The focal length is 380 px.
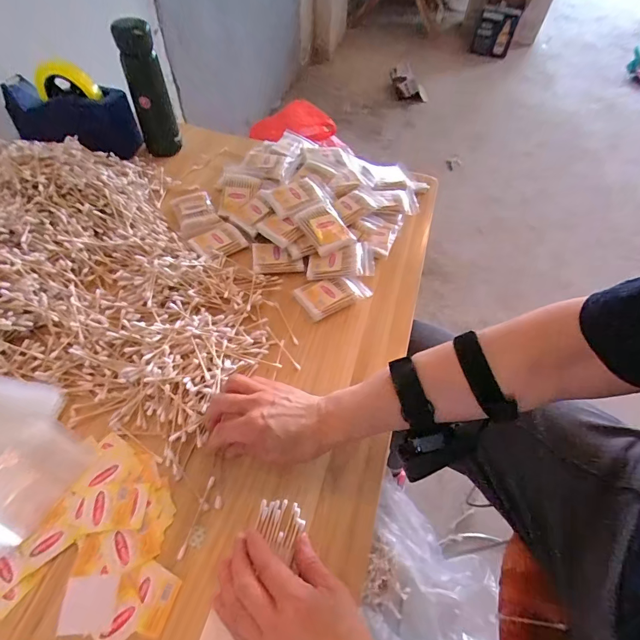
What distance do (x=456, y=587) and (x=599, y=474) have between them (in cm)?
54.7

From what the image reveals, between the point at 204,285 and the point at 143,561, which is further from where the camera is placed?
the point at 204,285

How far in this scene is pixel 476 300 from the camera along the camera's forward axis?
1.367 m

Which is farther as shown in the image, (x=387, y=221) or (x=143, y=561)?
(x=387, y=221)

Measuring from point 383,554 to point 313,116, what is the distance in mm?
1375

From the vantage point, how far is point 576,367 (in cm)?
29.6

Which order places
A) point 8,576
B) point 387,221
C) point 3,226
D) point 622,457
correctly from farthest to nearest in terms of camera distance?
point 387,221 → point 3,226 → point 622,457 → point 8,576

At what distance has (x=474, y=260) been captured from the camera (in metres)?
1.448

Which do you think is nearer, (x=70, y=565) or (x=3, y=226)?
(x=70, y=565)

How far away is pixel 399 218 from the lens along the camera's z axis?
661 mm

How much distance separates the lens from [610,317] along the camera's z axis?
281mm

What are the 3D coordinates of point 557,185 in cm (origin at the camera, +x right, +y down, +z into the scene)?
(112.8, -63.7, 178.6)

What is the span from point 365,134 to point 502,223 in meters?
0.805

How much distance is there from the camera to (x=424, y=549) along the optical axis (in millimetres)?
798

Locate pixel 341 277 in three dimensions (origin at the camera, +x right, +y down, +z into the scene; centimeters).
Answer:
(3.2, -6.4, 56.3)

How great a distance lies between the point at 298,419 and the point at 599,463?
317 mm

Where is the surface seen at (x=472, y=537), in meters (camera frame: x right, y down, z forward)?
(0.364, 0.521, 0.900)

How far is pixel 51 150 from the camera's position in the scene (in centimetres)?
57.3

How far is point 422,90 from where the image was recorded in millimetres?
2356

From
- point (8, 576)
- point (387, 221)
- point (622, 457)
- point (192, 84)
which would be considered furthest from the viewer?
point (192, 84)

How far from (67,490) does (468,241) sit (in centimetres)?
146.6

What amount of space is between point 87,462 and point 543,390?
0.444m

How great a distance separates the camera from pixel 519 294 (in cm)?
139.6
